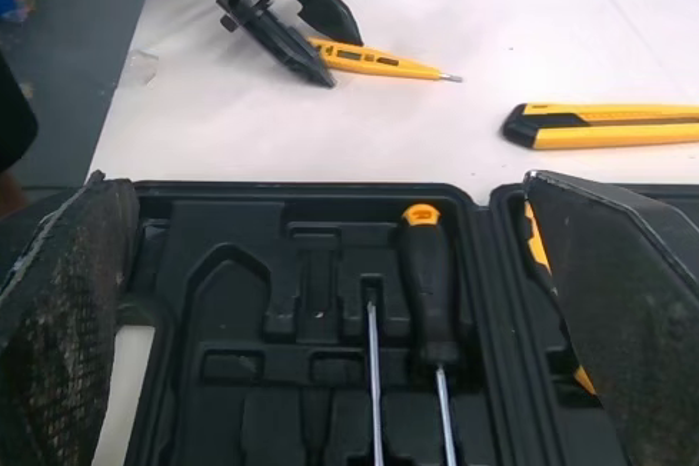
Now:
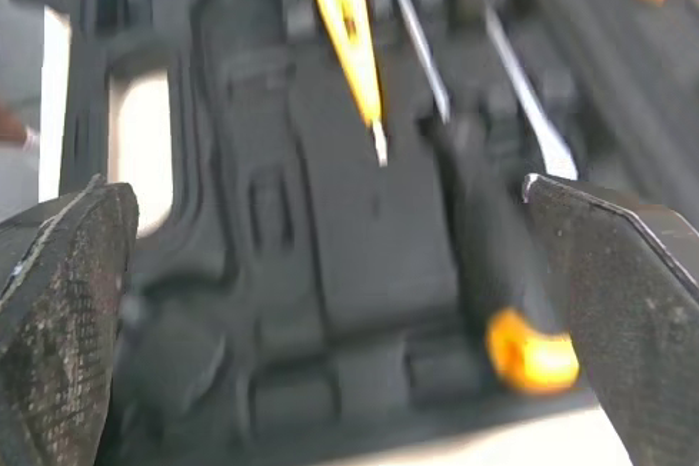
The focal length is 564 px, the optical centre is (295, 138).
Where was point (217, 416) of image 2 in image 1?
out of view
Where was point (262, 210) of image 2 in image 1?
out of view
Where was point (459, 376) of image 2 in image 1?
out of view
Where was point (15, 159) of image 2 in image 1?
hidden
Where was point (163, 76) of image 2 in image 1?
[150, 338]
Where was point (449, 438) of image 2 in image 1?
out of view
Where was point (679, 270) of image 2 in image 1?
on the gripper
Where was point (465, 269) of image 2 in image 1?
out of view
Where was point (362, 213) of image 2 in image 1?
out of view
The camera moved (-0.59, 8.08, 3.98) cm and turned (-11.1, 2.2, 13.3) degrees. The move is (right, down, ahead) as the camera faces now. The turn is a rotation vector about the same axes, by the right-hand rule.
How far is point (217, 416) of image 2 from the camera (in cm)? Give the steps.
Same point in image 1: out of view, so can't triangulate
Estimated depth ≈ 16.2 cm
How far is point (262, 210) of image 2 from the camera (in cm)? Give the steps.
Same point in image 1: out of view, so can't triangulate
Estimated depth ≈ 19.5 cm
